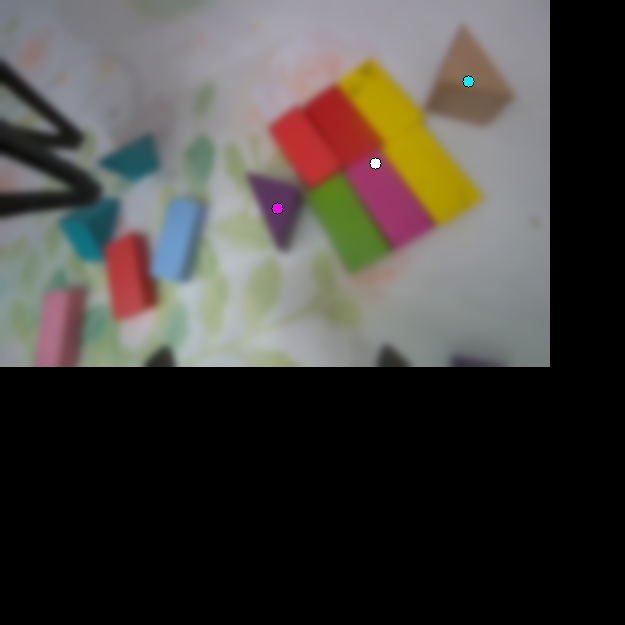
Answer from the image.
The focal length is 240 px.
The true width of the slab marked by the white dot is 29 mm.
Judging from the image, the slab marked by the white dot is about 59 mm long.
